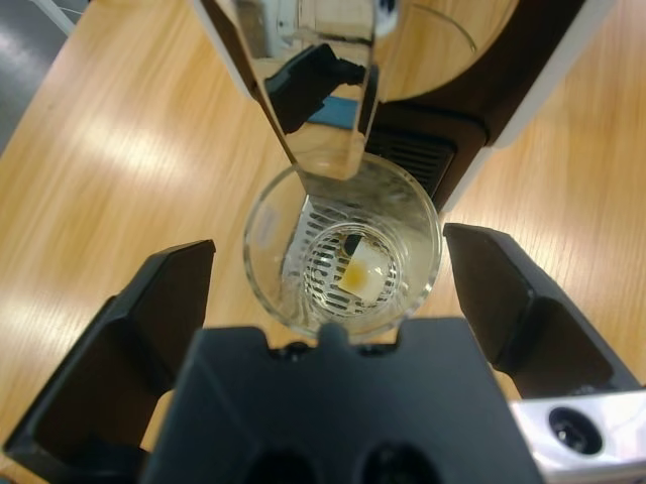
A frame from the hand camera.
The camera is separated from the spot at <255, 19> by 0.063 m.
Of the spot at <183, 121> and the spot at <546, 306>, the shallower in depth is the spot at <546, 306>.
The spot at <147, 29> appears at a camera distance of 0.290 m.
Compared with the spot at <561, 291>, the spot at <193, 18> is farther from the lens by 0.213 m.
The real-world distance between the spot at <525, 110> and the spot at <147, 29> is approximately 0.363 m.
Relative to the camera, the spot at <525, 110> sits at a depth of 0.086 m.
The vector from the spot at <255, 19> to the spot at <183, 121> has a length of 0.240 m.
